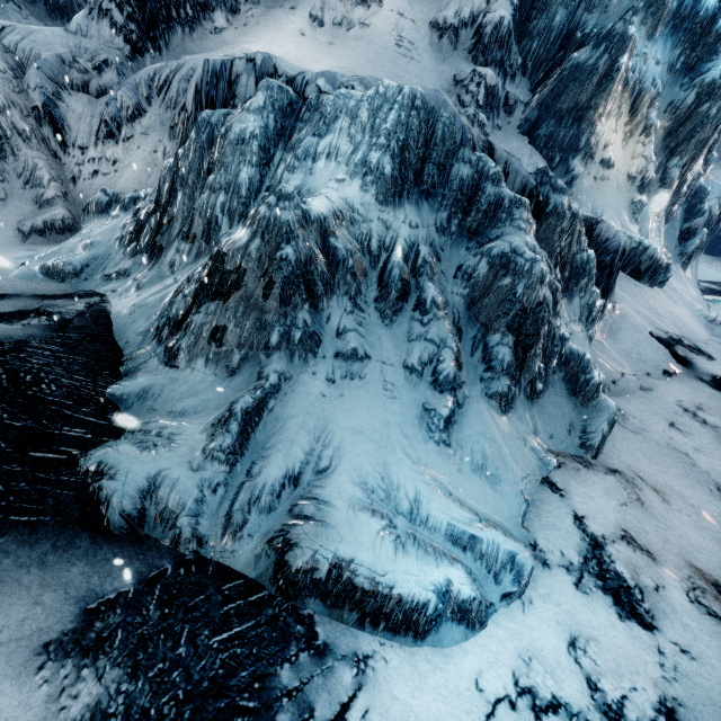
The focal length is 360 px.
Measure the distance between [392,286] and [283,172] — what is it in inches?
137

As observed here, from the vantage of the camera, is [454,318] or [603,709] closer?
[603,709]

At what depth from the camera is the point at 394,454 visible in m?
5.17

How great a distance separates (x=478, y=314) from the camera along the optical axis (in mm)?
6832

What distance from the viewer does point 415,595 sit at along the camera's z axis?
378 centimetres

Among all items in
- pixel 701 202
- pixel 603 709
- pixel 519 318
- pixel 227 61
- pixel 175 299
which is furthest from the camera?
pixel 701 202

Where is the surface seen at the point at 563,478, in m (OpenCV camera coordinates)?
(3.53, 2.05, 6.27)

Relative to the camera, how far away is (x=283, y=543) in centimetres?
407

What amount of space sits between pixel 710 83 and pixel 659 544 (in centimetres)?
2131

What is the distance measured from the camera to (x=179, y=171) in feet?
24.9

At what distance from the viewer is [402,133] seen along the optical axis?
6.83m

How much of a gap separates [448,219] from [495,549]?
19.4 ft

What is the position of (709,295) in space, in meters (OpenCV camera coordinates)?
(23.61, -4.39, 24.41)

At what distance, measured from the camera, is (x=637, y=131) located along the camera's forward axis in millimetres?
16547

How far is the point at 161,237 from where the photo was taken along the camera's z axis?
787 cm

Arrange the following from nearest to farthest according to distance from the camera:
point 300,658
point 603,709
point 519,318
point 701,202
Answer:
point 300,658, point 603,709, point 519,318, point 701,202

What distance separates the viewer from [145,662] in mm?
3055

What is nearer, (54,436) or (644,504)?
(54,436)

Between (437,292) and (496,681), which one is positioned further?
(437,292)

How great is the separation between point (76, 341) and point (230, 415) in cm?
343

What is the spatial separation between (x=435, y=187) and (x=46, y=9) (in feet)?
112

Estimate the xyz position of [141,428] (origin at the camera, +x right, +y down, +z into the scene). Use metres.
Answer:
(-3.04, 0.95, 5.00)

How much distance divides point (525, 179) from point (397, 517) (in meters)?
7.75
